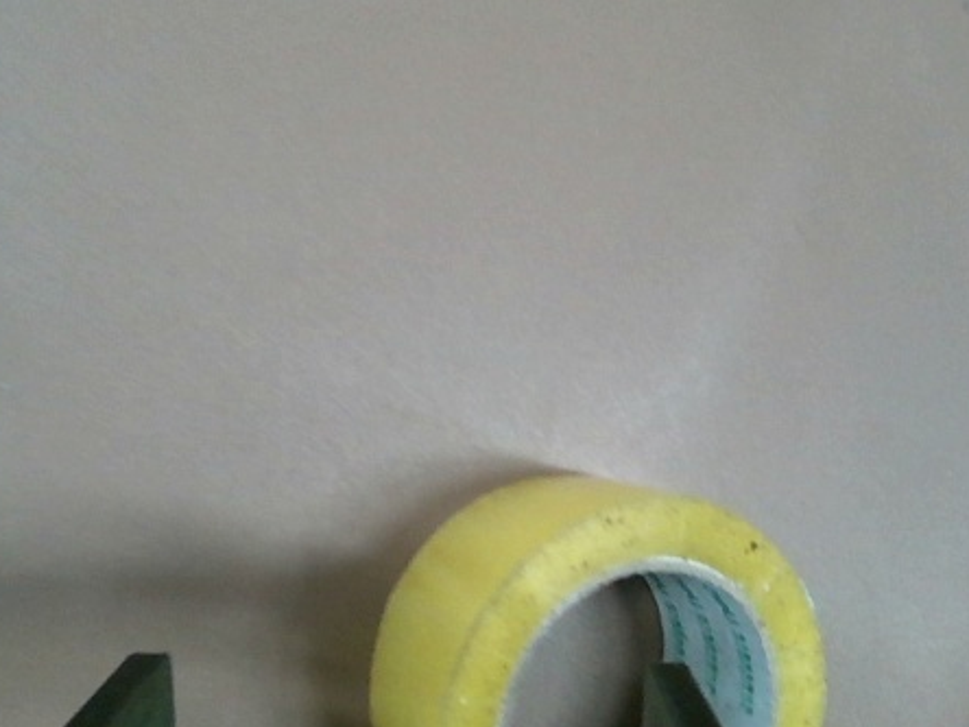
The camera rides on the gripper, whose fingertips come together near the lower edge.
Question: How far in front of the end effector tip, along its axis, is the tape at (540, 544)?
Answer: Only counting the approach direction, the tape at (540, 544) is forward of the fingertip plane by 0.9 inches.

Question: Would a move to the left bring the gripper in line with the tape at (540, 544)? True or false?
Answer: false

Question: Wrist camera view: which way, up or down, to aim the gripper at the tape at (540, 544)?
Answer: Per the wrist feed, pointing the jaws at the tape at (540, 544) needs a move up.

